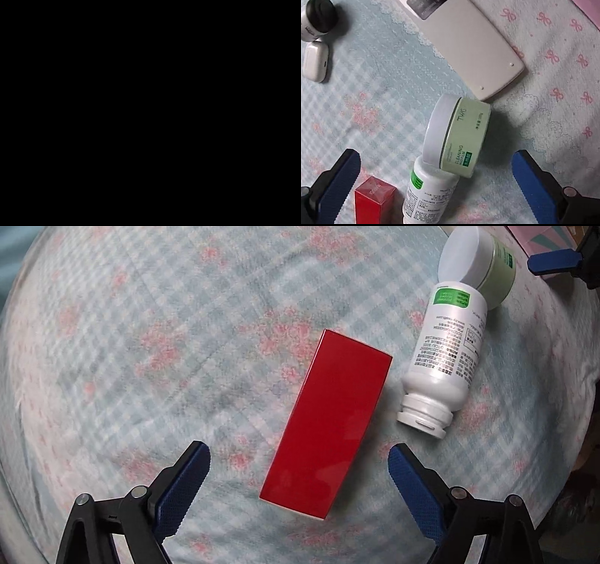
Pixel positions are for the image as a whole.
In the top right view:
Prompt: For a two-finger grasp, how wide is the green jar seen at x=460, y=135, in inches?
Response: 1.7 in

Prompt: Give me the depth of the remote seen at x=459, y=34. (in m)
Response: 0.167 m

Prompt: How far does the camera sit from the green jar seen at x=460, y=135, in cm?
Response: 13.5 cm

